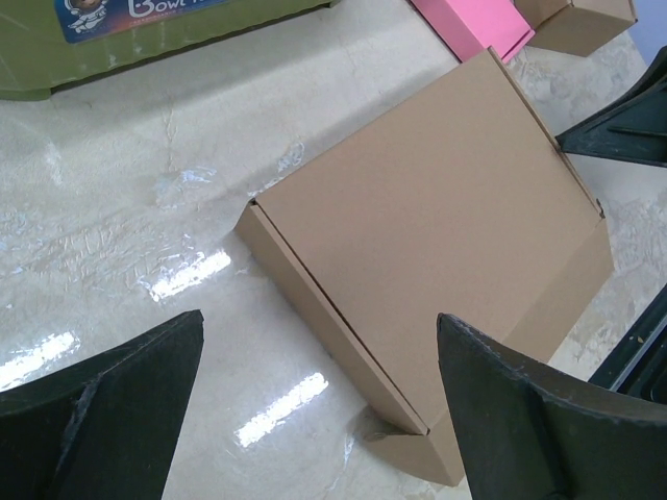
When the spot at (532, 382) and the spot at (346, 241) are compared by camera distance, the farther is the spot at (346, 241).
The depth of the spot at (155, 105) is 11 inches.
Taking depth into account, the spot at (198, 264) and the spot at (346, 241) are 4 inches apart.
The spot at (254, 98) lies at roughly 13 inches from the camera.
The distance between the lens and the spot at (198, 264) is 11 inches.
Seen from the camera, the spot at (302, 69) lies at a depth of 13 inches.
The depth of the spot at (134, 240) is 10 inches.
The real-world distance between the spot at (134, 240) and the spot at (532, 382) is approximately 10 inches.
